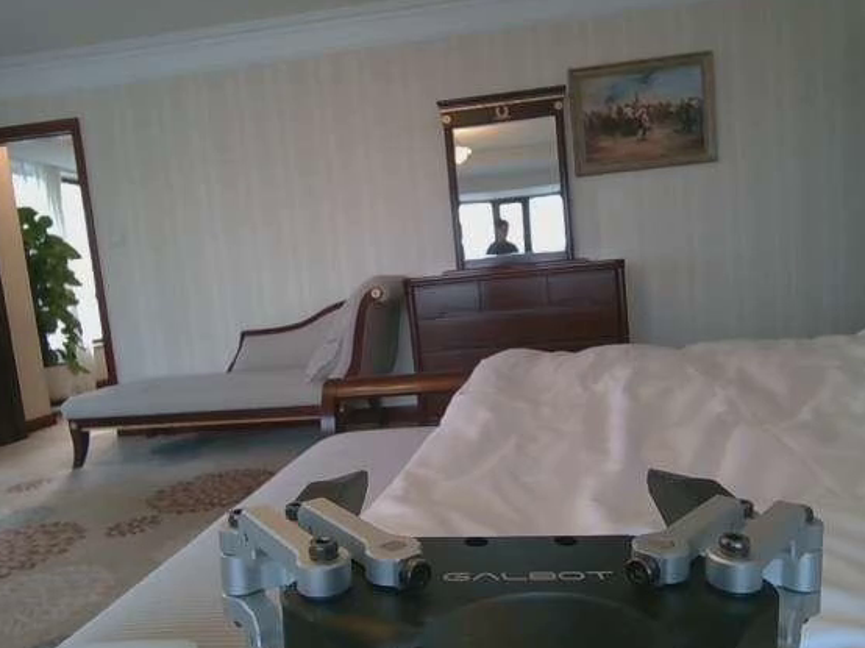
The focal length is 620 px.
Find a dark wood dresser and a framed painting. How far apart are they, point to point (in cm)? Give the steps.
Dark wood dresser: pixel (470, 314), depth ~ 330.1 cm
Framed painting: pixel (640, 114), depth ~ 353.2 cm
Offset across the image ~ 151.9 cm
Depth offset = 353.2 - 330.1 = 23.1 cm
Straight-line distance = sqrt(offset across the image**2 + depth offset**2) = sqrt(151.9**2 + 23.1**2) = 153.6 cm
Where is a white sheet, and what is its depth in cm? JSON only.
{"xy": [850, 427], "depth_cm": 79.1}
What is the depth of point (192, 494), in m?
2.721
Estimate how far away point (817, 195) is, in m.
3.478
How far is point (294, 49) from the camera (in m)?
3.706
